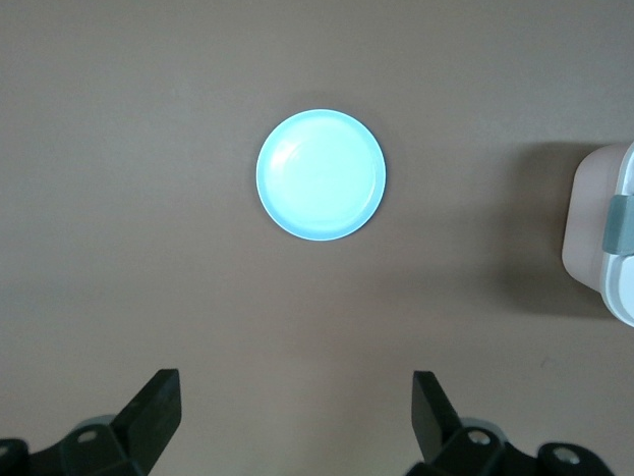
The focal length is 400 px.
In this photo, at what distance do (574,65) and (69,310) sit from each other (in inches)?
33.09

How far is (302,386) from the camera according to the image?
2.085 feet

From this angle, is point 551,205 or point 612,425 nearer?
point 551,205

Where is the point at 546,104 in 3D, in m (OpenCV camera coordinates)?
(0.324, -0.188, 0.550)

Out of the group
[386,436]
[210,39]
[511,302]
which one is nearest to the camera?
[210,39]

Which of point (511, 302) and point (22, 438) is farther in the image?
point (22, 438)

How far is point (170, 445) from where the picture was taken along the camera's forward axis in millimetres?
665

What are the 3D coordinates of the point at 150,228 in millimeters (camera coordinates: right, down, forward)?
(-256, -14, 607)

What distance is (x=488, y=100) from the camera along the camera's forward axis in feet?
1.816

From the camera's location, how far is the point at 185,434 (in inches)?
25.98

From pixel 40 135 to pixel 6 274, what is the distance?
23.1 cm

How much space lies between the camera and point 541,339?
60.4 cm

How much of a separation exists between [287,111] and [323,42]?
0.106m

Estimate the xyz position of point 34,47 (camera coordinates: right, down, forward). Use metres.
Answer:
(-0.408, -0.275, 0.573)

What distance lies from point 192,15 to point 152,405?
22.72 inches

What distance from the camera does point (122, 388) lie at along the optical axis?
0.652 m

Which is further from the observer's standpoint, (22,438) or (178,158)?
(22,438)

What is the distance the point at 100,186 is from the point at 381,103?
437 mm

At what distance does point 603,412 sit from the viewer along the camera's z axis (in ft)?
2.024

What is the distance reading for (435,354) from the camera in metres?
0.616

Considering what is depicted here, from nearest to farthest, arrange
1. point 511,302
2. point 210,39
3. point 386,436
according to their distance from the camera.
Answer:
point 210,39 → point 511,302 → point 386,436

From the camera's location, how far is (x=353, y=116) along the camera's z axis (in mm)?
567

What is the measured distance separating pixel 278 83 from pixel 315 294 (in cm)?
31.5
